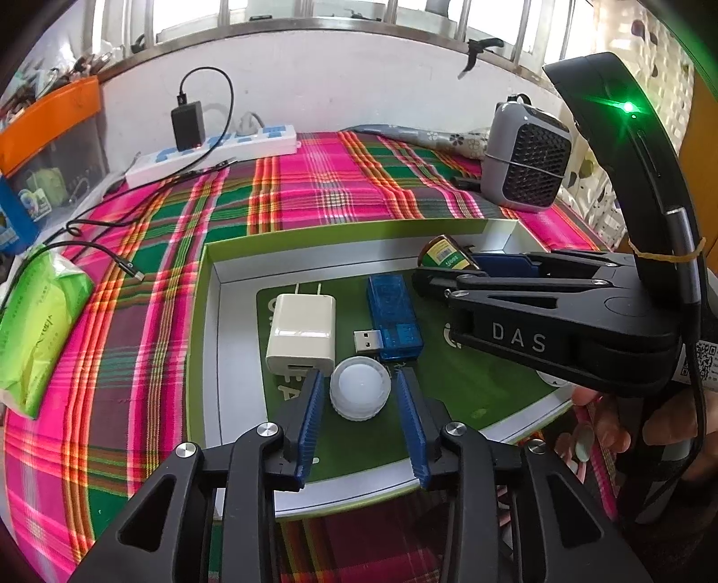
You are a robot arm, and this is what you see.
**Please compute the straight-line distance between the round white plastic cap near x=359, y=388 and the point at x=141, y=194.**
36.0 cm.

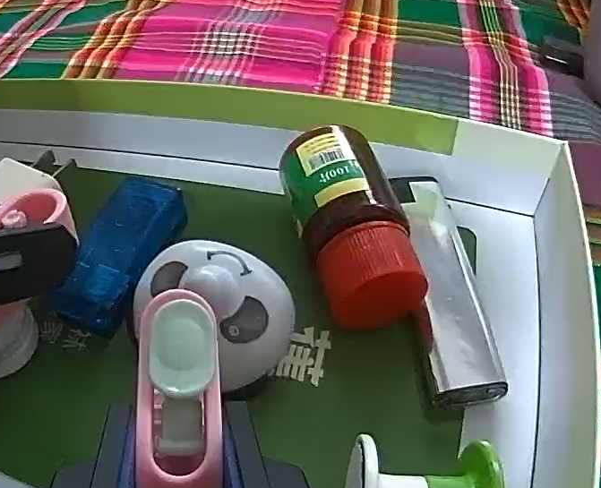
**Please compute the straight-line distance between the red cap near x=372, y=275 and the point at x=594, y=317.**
5.9 cm.

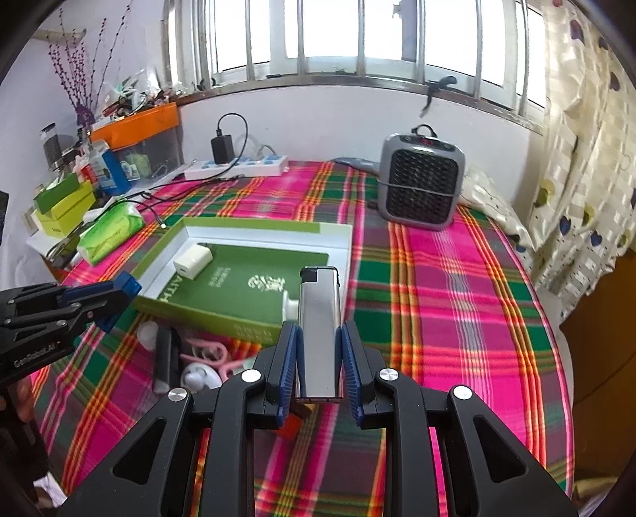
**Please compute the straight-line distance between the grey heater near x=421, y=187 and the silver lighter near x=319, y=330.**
26.2 cm.

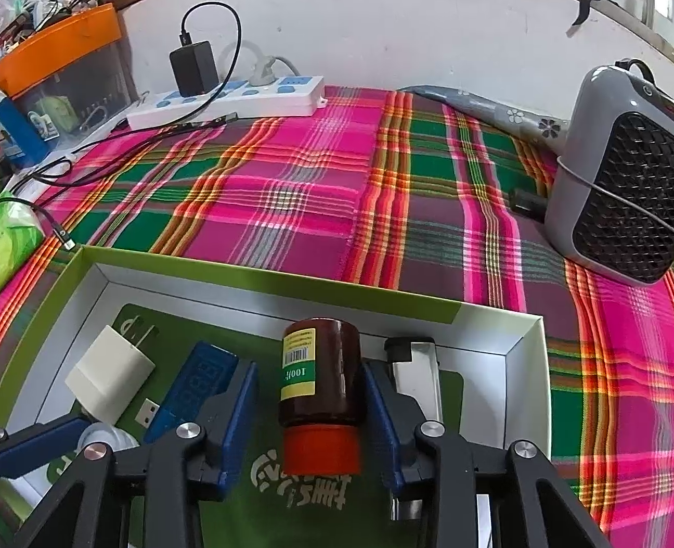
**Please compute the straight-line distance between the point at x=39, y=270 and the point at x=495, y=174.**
39.7 cm.

